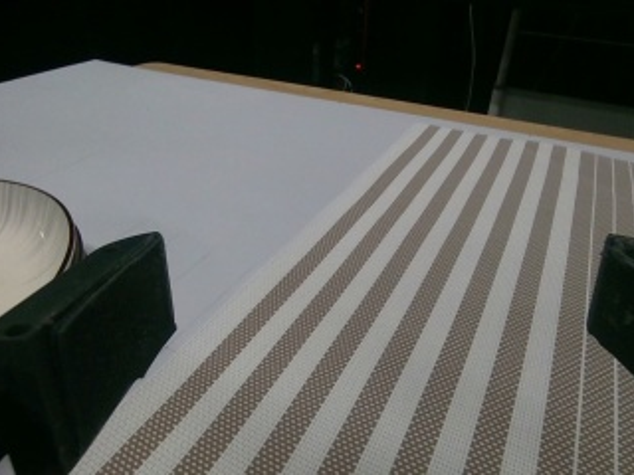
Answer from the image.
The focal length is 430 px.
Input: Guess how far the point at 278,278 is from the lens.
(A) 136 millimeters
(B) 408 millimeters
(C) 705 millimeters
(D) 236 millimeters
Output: (D)
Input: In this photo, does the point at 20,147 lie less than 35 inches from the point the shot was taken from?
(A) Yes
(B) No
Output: (A)
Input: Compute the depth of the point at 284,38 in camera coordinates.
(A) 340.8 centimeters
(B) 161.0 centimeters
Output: (B)
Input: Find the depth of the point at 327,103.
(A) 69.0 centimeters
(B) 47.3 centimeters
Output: (B)
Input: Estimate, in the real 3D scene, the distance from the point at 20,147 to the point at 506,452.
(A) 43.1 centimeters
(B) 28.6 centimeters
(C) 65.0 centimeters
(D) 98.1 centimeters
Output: (A)
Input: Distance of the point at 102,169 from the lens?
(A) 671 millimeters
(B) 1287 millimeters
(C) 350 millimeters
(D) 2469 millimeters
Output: (C)
